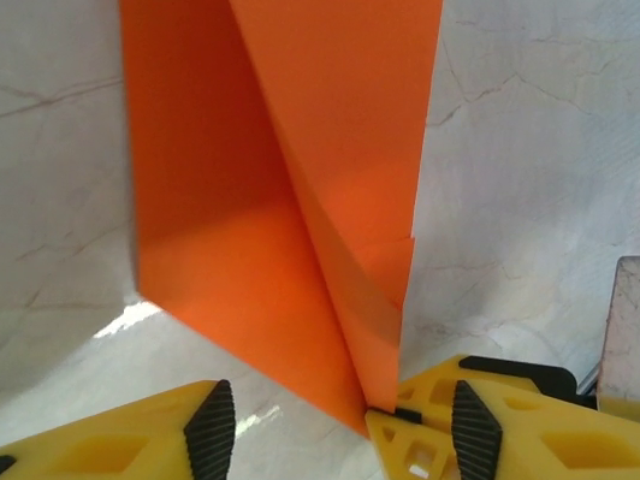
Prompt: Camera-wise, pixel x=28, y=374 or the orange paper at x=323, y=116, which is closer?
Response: pixel x=28, y=374

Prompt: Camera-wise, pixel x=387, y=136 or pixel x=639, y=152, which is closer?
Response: pixel x=387, y=136

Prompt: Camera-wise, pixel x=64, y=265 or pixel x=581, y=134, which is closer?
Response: pixel x=64, y=265

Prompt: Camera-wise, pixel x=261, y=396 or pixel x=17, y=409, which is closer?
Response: pixel x=17, y=409

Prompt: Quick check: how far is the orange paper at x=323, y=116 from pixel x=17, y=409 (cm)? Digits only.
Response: 9.7

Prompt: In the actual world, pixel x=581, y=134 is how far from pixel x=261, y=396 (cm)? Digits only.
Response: 21.5

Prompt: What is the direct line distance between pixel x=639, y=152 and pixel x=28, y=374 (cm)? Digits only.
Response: 36.8

